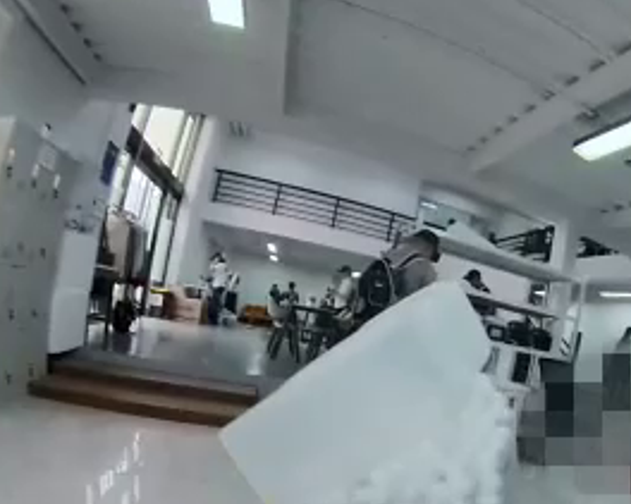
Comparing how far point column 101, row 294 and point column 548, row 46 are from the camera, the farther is point column 101, row 294.
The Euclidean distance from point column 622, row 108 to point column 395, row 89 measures 1.8 meters.
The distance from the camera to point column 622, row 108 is 2.1 meters.
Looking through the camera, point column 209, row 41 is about 3.0 meters away.
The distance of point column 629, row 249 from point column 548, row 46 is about 3.5 meters.
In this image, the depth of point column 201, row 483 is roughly 1.7 meters.
